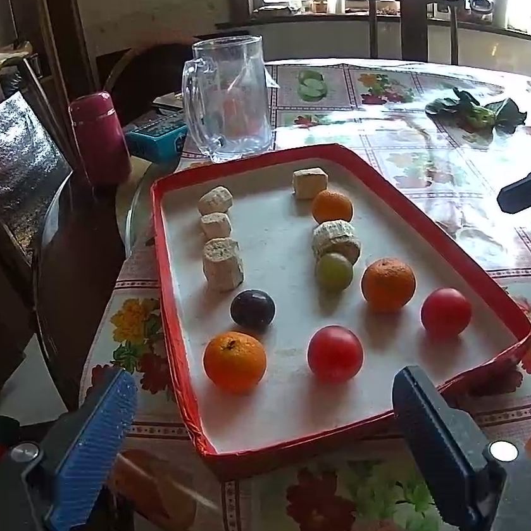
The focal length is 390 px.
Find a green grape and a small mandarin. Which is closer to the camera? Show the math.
Green grape: pixel (334, 270), depth ≈ 26.4 cm
Small mandarin: pixel (332, 207), depth ≈ 31.3 cm
Depths: 26.4 < 31.3
Closer: green grape
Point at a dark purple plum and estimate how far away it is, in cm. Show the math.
Location: (253, 309)
Edge pixels: (231, 302), (274, 317)
Size in the image = sqrt((274 - 231)^2 + (317 - 302)^2) = 46 px
Real size ≈ 2.9 cm
Distance = focal length * real size / size in the image = 390 * 2.9 / 46 = 24.6 cm
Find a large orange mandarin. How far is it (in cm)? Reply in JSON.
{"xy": [234, 362], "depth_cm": 20.3}
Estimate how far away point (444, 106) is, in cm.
53.3
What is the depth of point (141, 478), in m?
0.197
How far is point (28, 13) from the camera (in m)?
1.146
